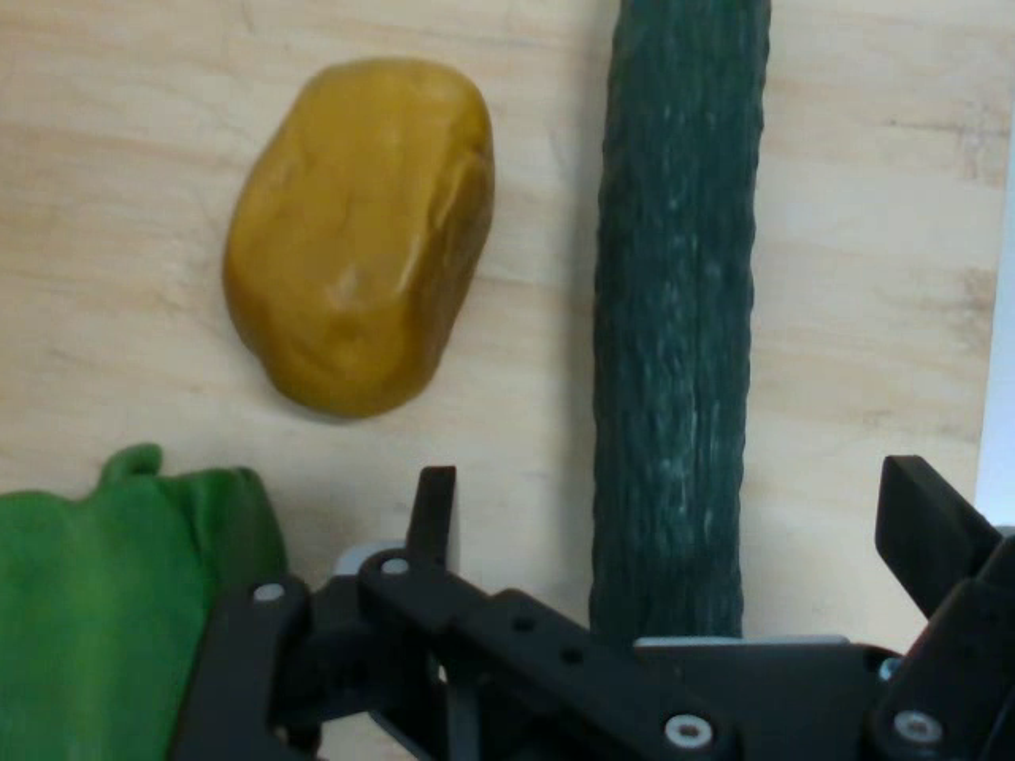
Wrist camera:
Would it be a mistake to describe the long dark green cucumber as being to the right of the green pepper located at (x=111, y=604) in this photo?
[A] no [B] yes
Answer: [A]
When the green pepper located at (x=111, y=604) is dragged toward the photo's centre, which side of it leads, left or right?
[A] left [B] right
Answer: [B]
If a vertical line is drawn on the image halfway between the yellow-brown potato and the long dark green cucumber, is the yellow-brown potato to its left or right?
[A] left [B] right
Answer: [A]
